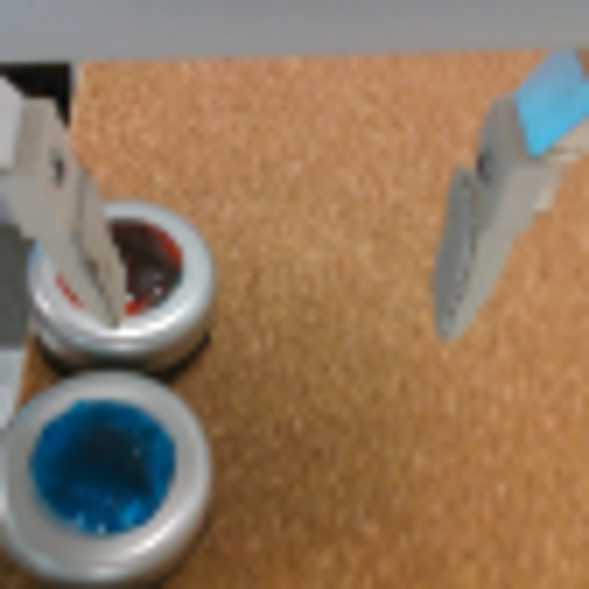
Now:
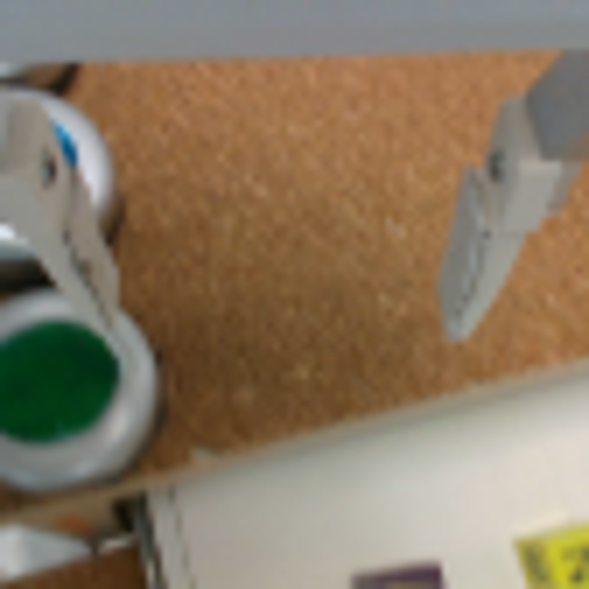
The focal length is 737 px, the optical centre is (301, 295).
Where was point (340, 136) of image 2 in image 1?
[473, 489]
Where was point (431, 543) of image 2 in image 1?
out of view
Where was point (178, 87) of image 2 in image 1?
[305, 392]
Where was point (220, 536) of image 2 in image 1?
out of view
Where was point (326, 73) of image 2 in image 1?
[469, 409]
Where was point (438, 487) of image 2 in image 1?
out of view
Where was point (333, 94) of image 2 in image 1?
[473, 435]
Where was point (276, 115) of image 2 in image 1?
[405, 447]
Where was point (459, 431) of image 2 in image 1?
out of view
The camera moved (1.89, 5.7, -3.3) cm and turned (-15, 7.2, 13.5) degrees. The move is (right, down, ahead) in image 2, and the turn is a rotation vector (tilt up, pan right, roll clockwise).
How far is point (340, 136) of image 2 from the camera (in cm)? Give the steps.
In image 1: (473, 489)
Lens distortion: small
With the camera's turn undone = (473, 489) rotated by (15, -7.2, -13.5) degrees = (391, 259)
Disparity in y = 259 - 136 = 123 px
Pixels from centre = 259 - 295 = -36 px
Depth = (focal length * move down - pixels from centre * move ahead) / disparity = (737 * 5.7 - (-36) * (-3.3)) / 123 = (4200.9 - 118.8) / 123 = 4082.1 / 123 = 33.2 cm
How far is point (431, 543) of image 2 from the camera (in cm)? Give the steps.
In image 1: out of view, so can't triangulate
Estimated depth ~ 38.8 cm
